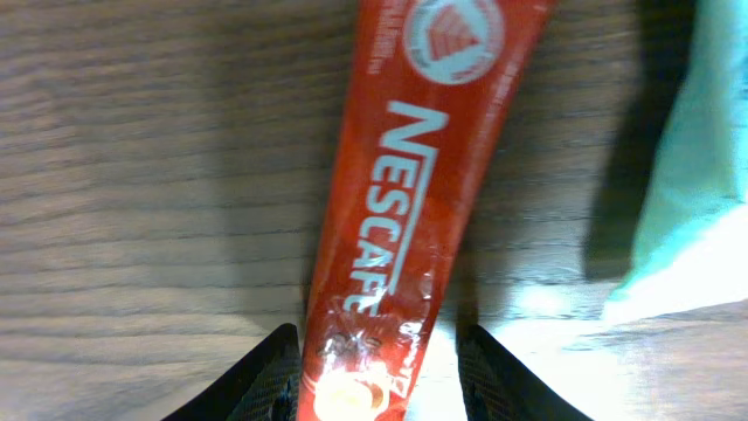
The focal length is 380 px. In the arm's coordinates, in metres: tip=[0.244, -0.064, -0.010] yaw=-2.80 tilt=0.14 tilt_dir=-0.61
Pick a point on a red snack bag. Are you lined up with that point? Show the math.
Red snack bag: at (442, 48)
Where the gripper would land: (373, 345)
Error right in the picture ≈ 0.011 m
Error up in the picture ≈ 0.068 m
Picture right, in the arm's axes = (cos(yaw), sin(yaw)) = (cos(-2.80), sin(-2.80)) = (-0.942, -0.335)
Picture up, in the arm's axes = (-sin(yaw), cos(yaw)) = (0.335, -0.942)
Move = error right × picture right + error up × picture up = 0.011 × (-0.942, -0.335) + 0.068 × (0.335, -0.942) = (0.012, -0.068) m
Goal = tip + move = (0.244, -0.064) + (0.012, -0.068) = (0.256, -0.132) m
Distance to move = √(0.012² + (-0.068)²) = 0.069 m
Lined up (within 0.02 m)? 0.069 ≥ 0.02, so no
